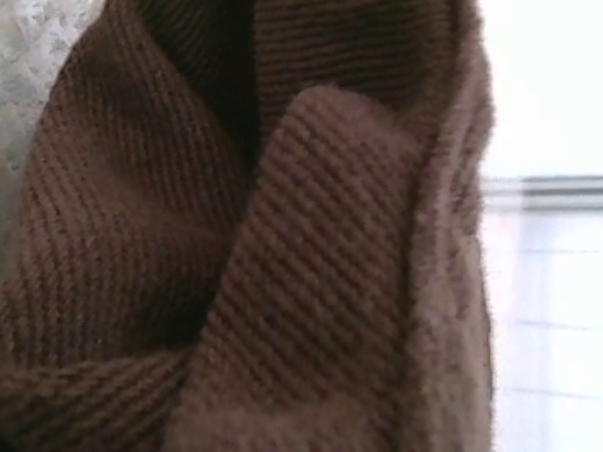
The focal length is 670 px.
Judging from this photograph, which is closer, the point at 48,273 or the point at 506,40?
the point at 48,273

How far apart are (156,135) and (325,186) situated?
2.4 centimetres

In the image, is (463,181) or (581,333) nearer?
(463,181)

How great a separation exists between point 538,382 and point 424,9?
2.514 feet

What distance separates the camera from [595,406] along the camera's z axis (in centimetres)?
74.4

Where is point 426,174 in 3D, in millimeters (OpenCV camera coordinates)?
(11, -5, 62)

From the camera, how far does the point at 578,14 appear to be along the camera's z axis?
1.668 feet

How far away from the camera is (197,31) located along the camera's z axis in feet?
0.249

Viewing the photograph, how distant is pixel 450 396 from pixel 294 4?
0.138 ft

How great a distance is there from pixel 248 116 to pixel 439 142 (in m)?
0.024

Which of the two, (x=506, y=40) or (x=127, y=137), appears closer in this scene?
(x=127, y=137)

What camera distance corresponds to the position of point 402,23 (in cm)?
6.9

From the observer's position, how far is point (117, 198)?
68 mm

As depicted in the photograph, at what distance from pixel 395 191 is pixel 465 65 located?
1.7 cm

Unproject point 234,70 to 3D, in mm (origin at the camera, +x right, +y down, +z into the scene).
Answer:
(-8, -18, 77)

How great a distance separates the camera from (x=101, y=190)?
68 millimetres

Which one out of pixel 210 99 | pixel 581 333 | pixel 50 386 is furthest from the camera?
pixel 581 333

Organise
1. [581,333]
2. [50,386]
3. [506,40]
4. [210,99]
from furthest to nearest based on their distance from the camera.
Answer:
1. [581,333]
2. [506,40]
3. [210,99]
4. [50,386]

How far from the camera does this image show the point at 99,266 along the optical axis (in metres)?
0.063

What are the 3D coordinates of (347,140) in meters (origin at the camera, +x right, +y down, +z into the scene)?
(0.004, -0.008, 0.060)

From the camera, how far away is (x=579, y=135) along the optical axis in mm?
683

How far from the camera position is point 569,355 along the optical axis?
2.525 feet
